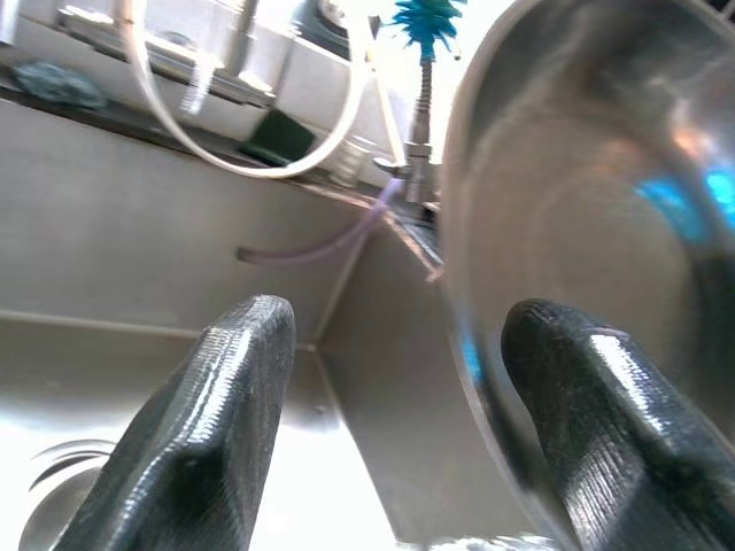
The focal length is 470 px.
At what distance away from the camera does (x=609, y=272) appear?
0.532ft

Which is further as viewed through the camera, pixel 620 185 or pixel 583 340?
pixel 620 185

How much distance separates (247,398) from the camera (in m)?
0.065

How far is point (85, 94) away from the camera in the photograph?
408mm

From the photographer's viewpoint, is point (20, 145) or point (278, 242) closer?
point (20, 145)

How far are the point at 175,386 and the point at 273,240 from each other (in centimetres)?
48.5

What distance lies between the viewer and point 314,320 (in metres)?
0.618

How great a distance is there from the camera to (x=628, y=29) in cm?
15.6

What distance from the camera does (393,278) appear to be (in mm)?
508

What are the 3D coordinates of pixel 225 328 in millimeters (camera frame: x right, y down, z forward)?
(-24, 9, 75)

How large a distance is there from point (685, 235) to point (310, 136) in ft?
1.420

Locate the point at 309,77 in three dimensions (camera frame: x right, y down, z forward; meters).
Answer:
(-0.069, -0.221, 0.505)

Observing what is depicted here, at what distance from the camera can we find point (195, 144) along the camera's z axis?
0.454 meters

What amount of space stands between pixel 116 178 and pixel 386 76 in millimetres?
321

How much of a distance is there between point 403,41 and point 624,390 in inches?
13.71

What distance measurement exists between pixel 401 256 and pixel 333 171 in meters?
0.140

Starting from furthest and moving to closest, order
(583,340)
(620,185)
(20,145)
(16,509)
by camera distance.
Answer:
(20,145)
(16,509)
(620,185)
(583,340)

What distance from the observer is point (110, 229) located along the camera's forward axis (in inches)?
18.25

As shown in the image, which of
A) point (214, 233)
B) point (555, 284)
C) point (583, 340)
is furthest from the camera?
point (214, 233)

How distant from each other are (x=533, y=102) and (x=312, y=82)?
1.336 feet

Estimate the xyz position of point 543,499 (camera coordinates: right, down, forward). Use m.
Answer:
(0.033, 0.043, 0.087)

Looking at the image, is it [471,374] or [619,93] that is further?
[619,93]

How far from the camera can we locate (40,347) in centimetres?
46.1
